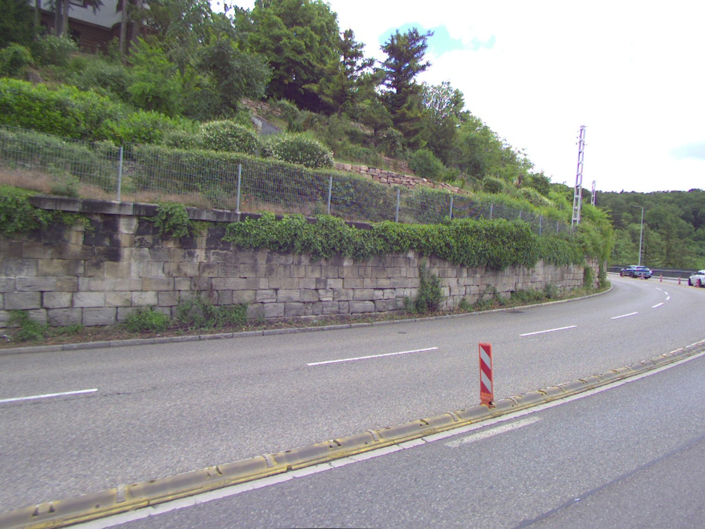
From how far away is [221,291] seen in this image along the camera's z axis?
9.83 m

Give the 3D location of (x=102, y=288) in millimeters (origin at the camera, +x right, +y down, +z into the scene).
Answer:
(-5008, 453, 8435)

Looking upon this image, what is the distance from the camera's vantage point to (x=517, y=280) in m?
18.1

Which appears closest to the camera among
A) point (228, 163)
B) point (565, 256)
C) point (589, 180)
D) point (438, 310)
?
point (228, 163)

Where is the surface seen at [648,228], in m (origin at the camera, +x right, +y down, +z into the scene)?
(53.90, -6.35, 82.19)

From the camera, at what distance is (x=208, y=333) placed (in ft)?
30.1

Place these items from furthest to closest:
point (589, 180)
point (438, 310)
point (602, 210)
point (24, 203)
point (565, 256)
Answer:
point (589, 180)
point (602, 210)
point (565, 256)
point (438, 310)
point (24, 203)

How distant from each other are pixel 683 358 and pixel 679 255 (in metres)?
74.1

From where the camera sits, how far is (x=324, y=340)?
8994 millimetres

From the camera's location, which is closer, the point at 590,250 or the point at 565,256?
the point at 565,256

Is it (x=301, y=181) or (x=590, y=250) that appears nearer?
(x=301, y=181)

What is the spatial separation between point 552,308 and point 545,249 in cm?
482

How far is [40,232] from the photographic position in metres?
7.82

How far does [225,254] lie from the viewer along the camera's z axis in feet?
32.2

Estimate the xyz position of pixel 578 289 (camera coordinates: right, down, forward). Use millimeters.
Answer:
(11919, 1287, 23620)

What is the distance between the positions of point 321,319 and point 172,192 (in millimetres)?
4612

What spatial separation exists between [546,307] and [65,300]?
15.0 metres

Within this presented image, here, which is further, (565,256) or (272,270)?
(565,256)

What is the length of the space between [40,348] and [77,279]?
137cm

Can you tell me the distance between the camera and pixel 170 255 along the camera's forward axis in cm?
908

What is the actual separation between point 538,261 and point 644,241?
74.4 metres

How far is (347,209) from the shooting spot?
12.6m

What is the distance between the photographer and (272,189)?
1139 centimetres
